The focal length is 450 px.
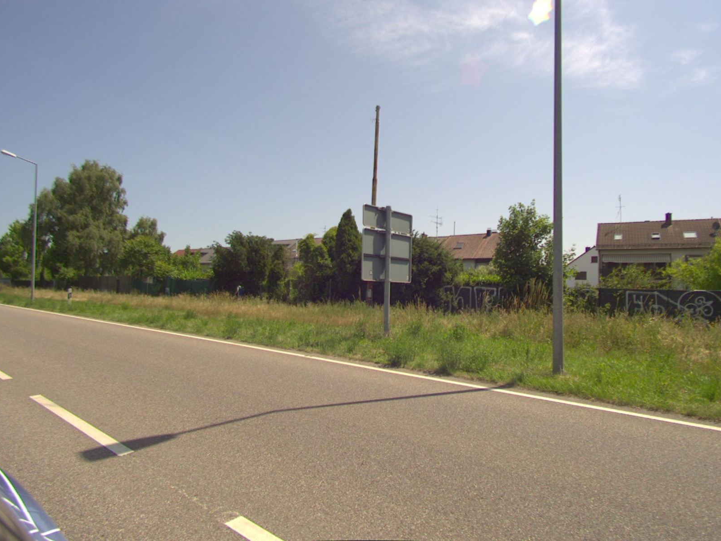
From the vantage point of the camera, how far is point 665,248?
46.8 meters

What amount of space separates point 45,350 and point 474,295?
16.4 m

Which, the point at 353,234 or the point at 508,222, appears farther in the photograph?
the point at 353,234

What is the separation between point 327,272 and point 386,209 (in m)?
14.7

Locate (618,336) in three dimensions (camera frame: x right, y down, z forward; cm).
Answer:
(539, 132, 925)

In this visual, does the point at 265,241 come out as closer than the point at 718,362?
No

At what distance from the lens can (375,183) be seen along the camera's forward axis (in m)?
23.0

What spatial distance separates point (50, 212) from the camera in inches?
1957

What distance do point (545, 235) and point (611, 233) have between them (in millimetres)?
39356

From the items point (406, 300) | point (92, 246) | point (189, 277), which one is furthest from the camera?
point (92, 246)

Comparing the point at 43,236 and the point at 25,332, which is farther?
the point at 43,236

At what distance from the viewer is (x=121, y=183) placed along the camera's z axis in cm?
5272

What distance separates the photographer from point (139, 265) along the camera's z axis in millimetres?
47091

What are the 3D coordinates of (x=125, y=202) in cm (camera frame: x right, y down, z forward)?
(-2854, -809, 5529)

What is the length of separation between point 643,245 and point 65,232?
6244 cm

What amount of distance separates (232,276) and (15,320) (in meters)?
14.5

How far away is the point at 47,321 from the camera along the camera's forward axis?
16977 millimetres

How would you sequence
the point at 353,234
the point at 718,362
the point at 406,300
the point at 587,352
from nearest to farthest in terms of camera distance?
the point at 718,362 < the point at 587,352 < the point at 406,300 < the point at 353,234

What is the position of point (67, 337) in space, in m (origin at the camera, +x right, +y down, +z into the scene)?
(-7.65, 1.72, 11.93)

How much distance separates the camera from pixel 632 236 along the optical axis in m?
50.7

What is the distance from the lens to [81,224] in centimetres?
4830

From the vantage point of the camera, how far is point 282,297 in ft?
90.2

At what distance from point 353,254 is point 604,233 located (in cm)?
4145
